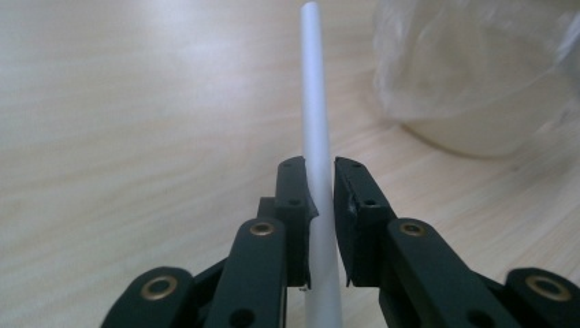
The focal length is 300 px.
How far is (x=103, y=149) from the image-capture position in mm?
174

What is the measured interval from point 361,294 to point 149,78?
0.20m

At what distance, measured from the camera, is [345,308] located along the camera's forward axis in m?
0.14

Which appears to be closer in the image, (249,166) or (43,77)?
(249,166)

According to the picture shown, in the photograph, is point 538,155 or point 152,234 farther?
point 538,155

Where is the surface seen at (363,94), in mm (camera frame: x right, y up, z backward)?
(62, 59, -254)

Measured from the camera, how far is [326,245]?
0.09 metres

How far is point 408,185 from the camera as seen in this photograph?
0.639 ft

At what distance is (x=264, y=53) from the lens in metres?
0.27

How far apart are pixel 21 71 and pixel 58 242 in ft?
0.48

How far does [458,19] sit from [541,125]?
9.3cm

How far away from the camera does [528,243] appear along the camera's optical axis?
0.590ft

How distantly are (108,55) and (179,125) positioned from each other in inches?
3.95

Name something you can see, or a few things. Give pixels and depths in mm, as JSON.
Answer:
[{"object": "bin", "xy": [479, 88], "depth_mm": 171}, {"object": "white straw", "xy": [315, 123], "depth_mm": 122}]

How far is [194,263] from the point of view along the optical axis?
0.461ft

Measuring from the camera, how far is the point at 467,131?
20.0 cm

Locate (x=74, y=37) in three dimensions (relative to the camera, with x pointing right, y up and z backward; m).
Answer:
(-0.178, 0.105, -0.243)

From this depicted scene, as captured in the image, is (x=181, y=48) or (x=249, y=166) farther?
(x=181, y=48)
